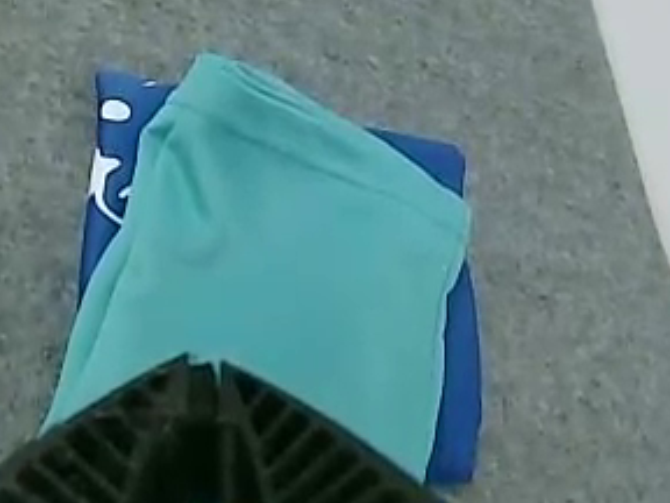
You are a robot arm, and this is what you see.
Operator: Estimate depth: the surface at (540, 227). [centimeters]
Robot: That's 56.0 centimeters.
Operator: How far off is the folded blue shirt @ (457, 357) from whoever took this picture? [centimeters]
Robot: 46.3 centimeters.
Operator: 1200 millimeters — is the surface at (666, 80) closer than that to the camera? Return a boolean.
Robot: True
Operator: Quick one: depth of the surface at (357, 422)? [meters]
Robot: About 0.398 meters from the camera.
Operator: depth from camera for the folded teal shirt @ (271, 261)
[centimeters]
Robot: Somewhere near 39.7 centimeters.
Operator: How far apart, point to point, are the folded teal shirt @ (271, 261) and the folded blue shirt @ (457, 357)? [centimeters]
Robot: roughly 10.9 centimeters
